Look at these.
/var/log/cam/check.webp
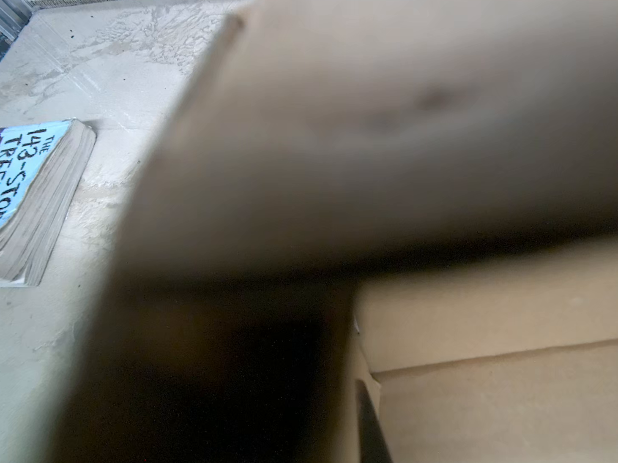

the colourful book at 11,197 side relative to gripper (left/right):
left
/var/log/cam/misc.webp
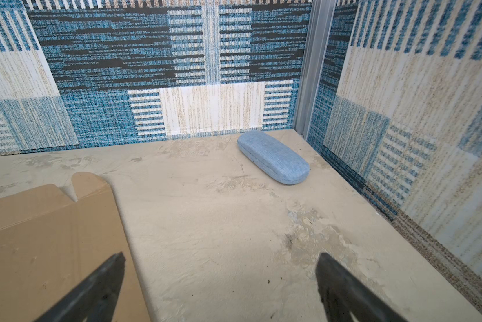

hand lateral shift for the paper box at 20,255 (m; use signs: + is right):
-0.238
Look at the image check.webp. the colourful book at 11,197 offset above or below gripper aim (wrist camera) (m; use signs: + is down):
-0.018
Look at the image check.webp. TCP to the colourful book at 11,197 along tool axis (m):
0.132
